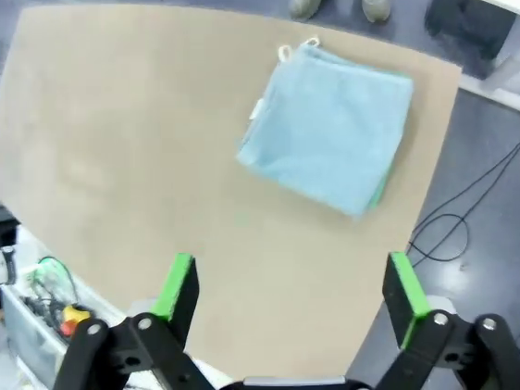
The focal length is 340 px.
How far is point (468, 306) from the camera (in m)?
1.187
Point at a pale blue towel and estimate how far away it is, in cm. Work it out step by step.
Position in the image: (325, 134)
Edge pixels: (299, 192), (356, 64)
Apparent span = √((356 - 299)² + (192 - 64)²) = 140 px
True span ≈ 18.5 cm
Distance from the camera = focal length · true span / apparent span = 340 · 18.5 / 140 = 44.9 cm
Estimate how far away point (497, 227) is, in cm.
114.8
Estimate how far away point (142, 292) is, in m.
0.583
